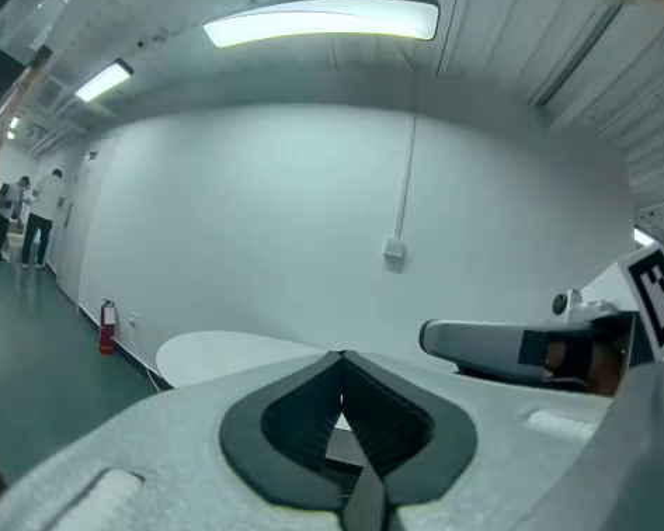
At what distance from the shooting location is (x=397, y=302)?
1.031 metres

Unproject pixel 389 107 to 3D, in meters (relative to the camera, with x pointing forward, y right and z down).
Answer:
(1.085, 0.349, -0.985)

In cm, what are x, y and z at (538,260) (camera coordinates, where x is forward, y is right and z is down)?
(90.3, 117.5, -0.7)

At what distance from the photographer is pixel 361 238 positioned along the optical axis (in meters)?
1.074

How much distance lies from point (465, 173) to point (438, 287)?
66.3 centimetres

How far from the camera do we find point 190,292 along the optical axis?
1.264m

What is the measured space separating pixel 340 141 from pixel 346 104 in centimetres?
29.8

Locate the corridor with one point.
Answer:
[27,218]

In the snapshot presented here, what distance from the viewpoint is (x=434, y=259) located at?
39.72 inches

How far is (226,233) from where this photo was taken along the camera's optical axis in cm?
123.0

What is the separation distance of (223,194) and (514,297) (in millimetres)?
1843

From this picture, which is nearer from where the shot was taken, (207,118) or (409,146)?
(409,146)

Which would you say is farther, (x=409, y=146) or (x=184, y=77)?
(x=184, y=77)

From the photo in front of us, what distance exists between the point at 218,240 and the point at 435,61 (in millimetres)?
1854

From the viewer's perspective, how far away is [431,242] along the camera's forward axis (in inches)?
39.93

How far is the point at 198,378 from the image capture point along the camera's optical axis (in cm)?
58.9

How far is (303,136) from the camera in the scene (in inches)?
46.22
